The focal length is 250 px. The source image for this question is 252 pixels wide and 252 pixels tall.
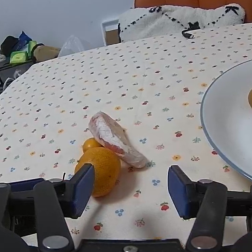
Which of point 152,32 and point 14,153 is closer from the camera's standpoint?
point 14,153

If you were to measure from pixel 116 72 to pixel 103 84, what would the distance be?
1.64 inches

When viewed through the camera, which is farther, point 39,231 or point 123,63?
point 123,63

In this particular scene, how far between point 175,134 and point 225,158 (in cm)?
9.7

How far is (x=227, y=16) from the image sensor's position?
2.315 ft

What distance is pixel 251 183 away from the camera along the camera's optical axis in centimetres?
18.5

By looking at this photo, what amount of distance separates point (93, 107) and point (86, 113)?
0.015 metres

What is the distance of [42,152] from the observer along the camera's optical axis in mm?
298

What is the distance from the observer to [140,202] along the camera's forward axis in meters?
0.205

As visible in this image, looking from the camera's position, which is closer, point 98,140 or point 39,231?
point 39,231

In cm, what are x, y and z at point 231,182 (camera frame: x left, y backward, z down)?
(-8.6, -19.3, 4.8)

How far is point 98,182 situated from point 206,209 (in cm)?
13.7

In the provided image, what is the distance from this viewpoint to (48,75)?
50.8cm

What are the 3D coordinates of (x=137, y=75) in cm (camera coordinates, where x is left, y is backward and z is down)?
(-1.8, -39.4, -8.0)

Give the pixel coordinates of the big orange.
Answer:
(101, 171)

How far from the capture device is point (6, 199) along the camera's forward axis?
0.258 feet

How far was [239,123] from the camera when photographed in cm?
23.2

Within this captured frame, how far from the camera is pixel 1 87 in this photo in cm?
195.0

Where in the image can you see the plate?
[232, 143]
